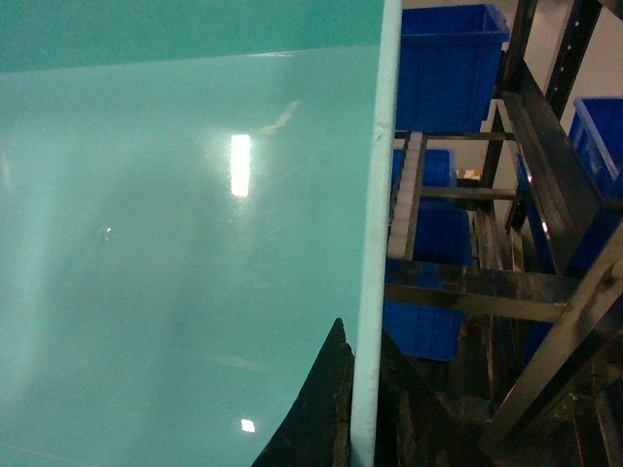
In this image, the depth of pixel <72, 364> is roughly 20 cm.
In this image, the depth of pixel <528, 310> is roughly 44 cm.
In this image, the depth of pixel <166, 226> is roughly 20 cm.
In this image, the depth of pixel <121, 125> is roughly 22 cm.
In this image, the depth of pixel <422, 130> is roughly 84 cm.
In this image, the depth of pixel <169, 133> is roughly 21 cm.
